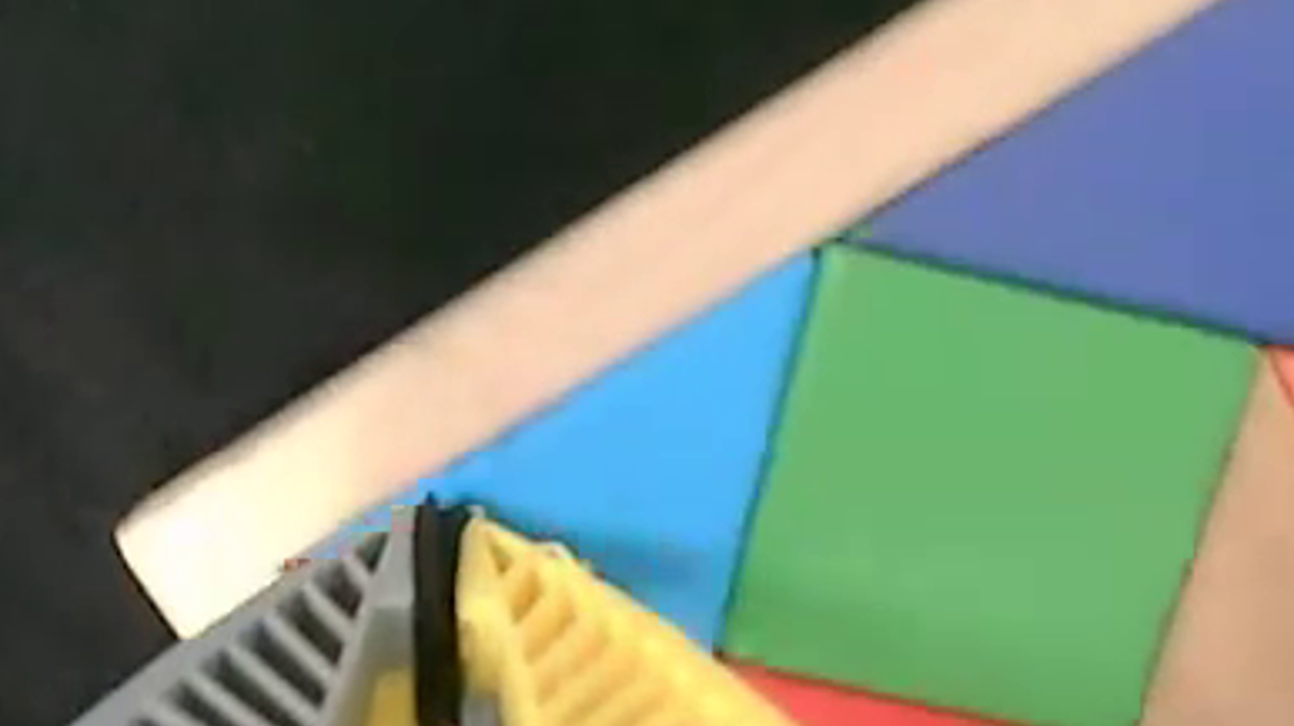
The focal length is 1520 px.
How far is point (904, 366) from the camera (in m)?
0.13
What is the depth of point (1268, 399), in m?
0.13
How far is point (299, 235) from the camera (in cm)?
12.9
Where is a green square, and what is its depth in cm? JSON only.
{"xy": [994, 470], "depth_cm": 12.7}
